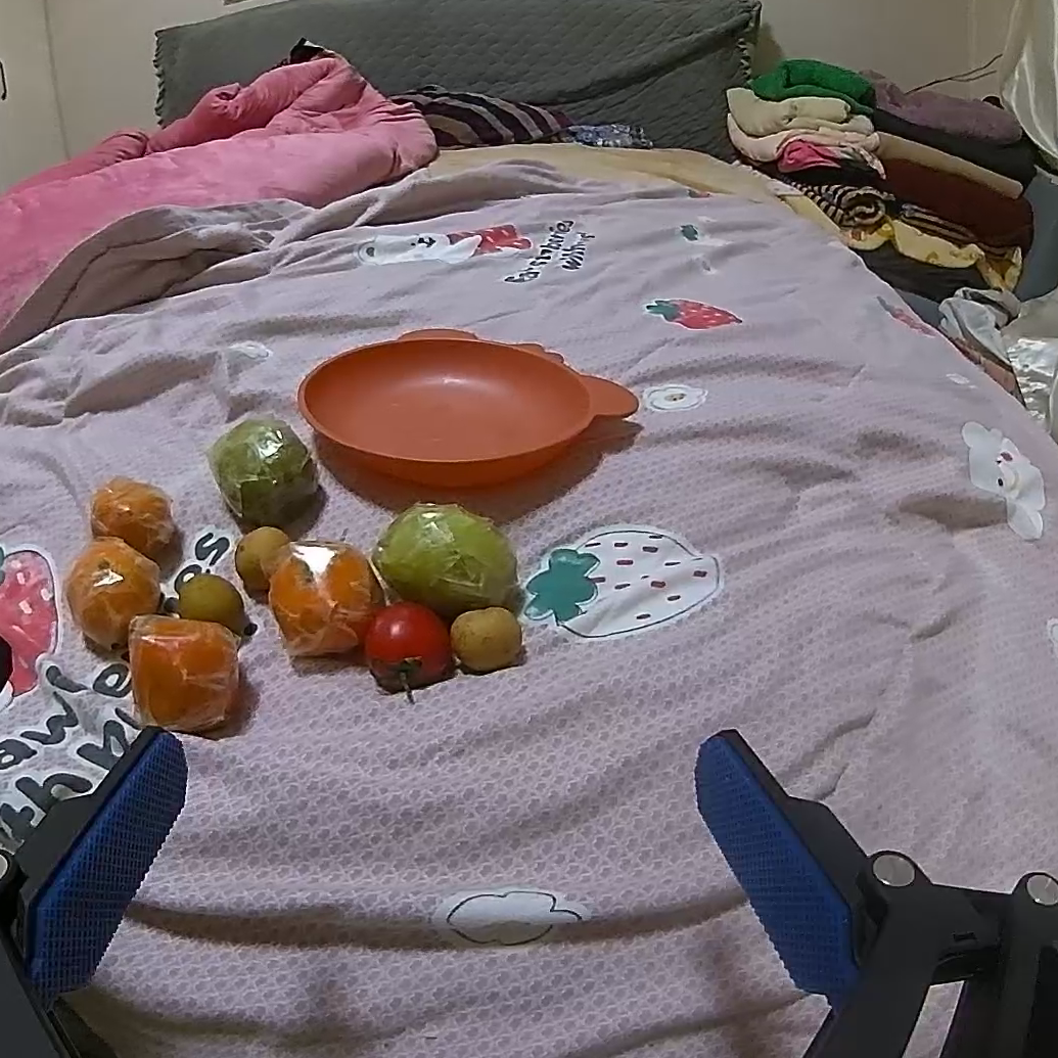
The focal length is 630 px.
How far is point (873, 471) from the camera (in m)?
0.268
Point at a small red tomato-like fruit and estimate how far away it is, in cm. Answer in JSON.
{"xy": [405, 647], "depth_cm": 20.4}
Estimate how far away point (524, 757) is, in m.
0.172
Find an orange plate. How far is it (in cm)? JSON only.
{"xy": [445, 407], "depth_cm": 32.6}
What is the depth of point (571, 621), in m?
0.219
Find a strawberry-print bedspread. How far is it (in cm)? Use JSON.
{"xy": [450, 943], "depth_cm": 14.0}
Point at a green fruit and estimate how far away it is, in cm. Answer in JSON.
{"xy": [205, 596], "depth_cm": 22.4}
